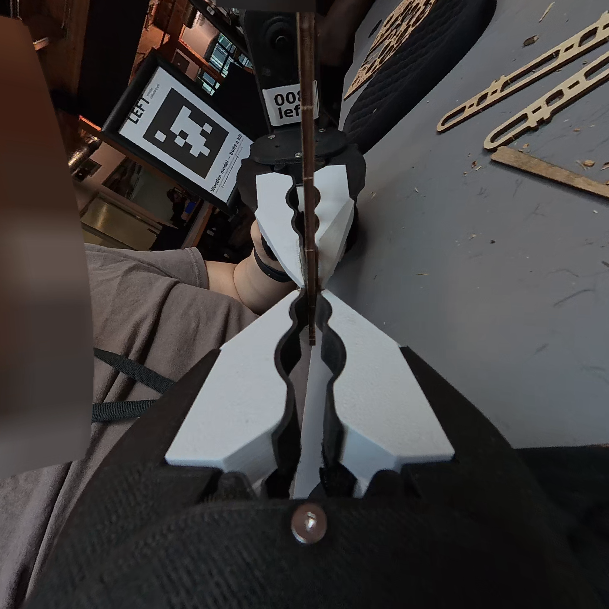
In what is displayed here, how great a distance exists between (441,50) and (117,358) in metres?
0.40

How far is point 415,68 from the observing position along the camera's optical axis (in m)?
0.29

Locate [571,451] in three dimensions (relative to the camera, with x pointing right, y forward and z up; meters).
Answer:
(0.078, 0.083, -0.043)

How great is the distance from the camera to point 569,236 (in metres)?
0.12

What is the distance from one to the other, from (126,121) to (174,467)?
85.3 centimetres

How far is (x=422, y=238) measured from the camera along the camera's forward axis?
0.20 meters

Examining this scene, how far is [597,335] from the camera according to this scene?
3.96 inches

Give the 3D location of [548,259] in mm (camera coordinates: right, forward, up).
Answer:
(106, 127, 19)

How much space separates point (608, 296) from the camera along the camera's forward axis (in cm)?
10.3

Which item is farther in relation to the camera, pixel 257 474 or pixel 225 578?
pixel 257 474

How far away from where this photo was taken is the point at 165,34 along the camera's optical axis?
204.99 inches

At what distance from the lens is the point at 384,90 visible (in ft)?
1.10

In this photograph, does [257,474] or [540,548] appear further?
[257,474]

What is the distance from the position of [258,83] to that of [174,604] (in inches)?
10.27

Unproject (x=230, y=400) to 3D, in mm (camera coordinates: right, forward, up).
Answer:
(-19, 77, -25)

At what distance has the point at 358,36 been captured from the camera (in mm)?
733

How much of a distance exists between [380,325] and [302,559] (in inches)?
6.30

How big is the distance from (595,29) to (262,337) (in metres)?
0.24

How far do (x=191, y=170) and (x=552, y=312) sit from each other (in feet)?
2.70

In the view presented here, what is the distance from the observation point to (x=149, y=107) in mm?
720
